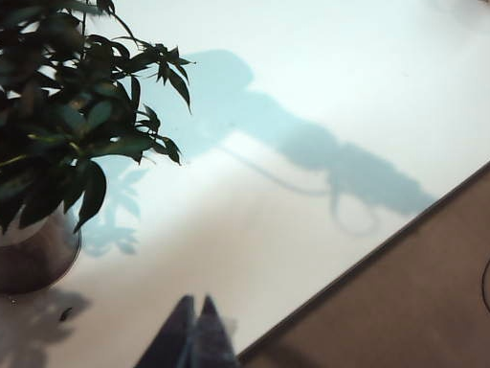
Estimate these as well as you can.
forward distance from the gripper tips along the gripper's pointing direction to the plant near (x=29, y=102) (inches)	6.4
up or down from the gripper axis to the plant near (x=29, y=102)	down
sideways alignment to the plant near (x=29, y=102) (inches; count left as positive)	4.5
